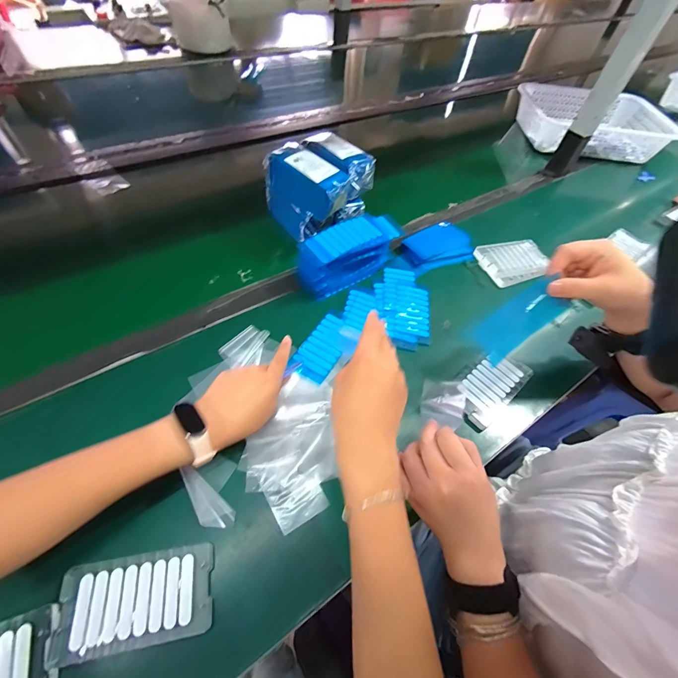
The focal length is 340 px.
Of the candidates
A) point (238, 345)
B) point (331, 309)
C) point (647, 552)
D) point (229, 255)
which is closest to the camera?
point (647, 552)

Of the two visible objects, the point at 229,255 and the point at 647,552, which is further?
the point at 229,255

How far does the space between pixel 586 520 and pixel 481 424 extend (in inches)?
5.66

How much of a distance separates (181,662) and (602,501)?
0.399 m

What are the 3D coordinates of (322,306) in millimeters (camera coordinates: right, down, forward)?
(-24, -48, 514)

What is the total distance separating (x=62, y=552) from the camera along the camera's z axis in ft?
1.058

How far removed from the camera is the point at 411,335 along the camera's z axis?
1.645 ft

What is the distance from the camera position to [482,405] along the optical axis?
440 millimetres

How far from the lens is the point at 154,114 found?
3.603ft

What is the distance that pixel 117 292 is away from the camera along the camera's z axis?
0.590 m

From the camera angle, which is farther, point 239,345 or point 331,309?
point 331,309

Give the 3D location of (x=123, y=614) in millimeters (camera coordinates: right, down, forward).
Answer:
(-183, 234, 291)

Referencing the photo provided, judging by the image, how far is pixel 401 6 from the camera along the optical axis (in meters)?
1.681

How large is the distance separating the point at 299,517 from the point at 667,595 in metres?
0.292

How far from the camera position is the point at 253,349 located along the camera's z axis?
45.8 centimetres

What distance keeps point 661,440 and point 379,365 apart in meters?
0.286

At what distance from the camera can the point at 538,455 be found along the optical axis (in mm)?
453

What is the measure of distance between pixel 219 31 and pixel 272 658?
1.499 m

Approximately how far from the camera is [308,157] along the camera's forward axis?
531 mm

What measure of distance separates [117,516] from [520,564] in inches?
16.25

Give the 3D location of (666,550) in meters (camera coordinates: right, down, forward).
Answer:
(0.243, 0.157, 0.254)

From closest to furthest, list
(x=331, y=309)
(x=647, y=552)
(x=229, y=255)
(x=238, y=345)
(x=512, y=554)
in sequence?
(x=647, y=552)
(x=512, y=554)
(x=238, y=345)
(x=331, y=309)
(x=229, y=255)

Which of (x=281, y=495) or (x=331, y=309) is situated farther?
(x=331, y=309)
